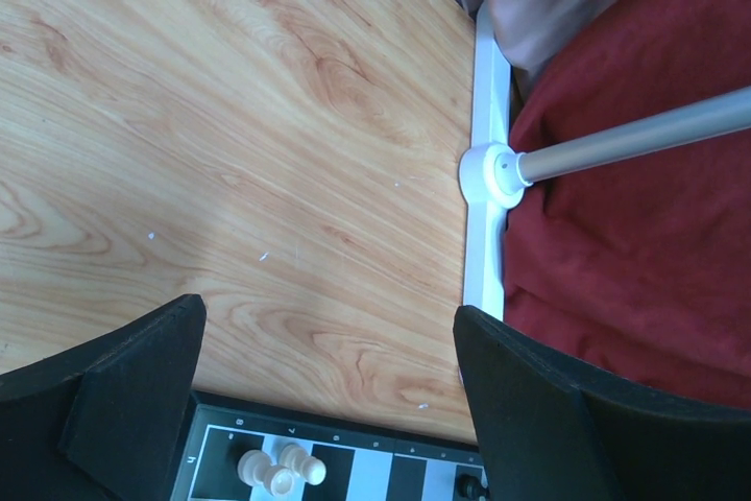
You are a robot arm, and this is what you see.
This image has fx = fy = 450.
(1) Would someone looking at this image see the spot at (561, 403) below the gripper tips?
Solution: Yes
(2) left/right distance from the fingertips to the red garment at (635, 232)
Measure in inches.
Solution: Right by 9 inches
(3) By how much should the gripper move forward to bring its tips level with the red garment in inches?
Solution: 6 inches
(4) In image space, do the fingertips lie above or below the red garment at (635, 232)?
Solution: Below
